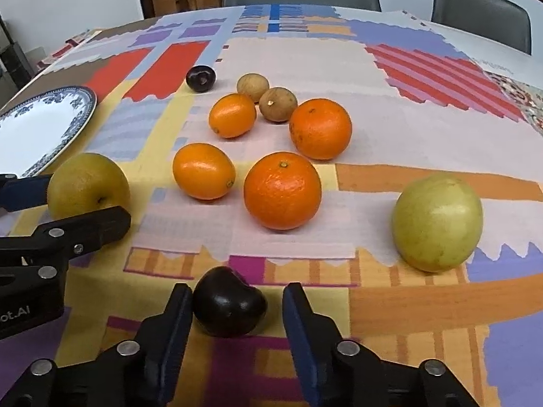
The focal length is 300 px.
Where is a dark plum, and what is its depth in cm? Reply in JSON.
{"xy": [229, 302], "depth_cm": 11.0}
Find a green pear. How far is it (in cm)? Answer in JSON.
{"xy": [438, 224], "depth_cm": 11.0}
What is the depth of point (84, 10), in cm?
128.1
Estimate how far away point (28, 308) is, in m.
0.08
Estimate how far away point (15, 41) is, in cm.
137.1
